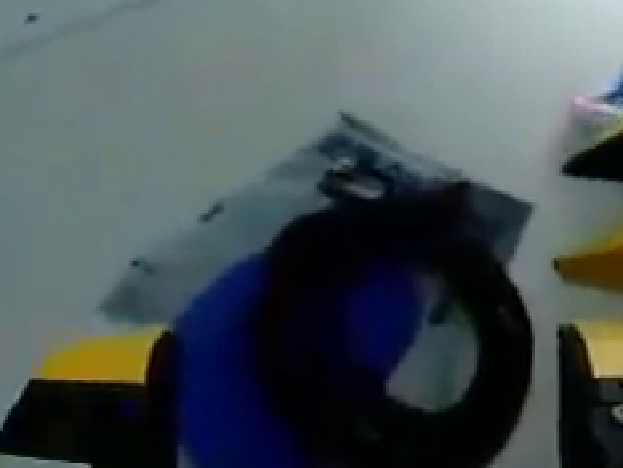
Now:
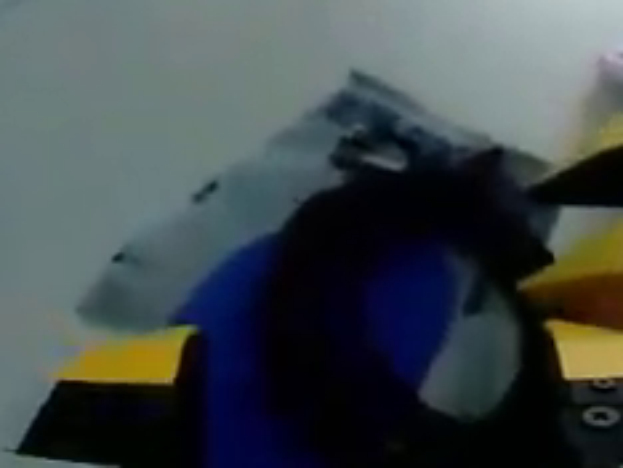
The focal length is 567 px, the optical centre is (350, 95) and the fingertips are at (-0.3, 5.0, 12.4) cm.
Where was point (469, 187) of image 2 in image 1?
[438, 214]
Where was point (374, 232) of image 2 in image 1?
[353, 250]
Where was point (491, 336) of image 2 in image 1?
[452, 343]
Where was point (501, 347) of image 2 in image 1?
[462, 352]
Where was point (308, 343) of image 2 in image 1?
[293, 340]
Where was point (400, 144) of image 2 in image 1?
[379, 177]
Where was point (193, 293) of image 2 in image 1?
[197, 297]
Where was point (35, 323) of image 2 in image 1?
[50, 327]
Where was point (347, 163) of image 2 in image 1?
[333, 192]
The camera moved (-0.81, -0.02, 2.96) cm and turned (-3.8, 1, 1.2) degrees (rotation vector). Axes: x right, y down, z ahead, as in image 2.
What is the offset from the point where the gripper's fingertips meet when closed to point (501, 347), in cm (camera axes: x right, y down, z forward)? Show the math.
Match in image 1: (462, 352)
Lens distortion: large, but it has little effect on this depth
With the camera's turn undone = (462, 352) rotated by (3.8, -1, -1.2) degrees = (454, 305)
Disparity in x = 454 − 501 = -47 px
Pixels from centre = 454 − 350 = 104 px
Depth = (focal length × move right − pixels from centre × move ahead) / disparity = (567 × (-0.81) − 104 × 2.96) / (-47) = (-459.27 − 307.84) / (-47) = -767.11 / (-47) = 16.3 cm
Right of the camera ≈ 4.8 cm
Down from the camera ≈ 8.0 cm
Offset = (right, down, depth) − fingertips = (4.8, 8.0, 16.3) − (-0.3, 5.0, 12.4) = (5.1, 3.0, 3.9) cm
Would the fingertips close on that exact spot? no
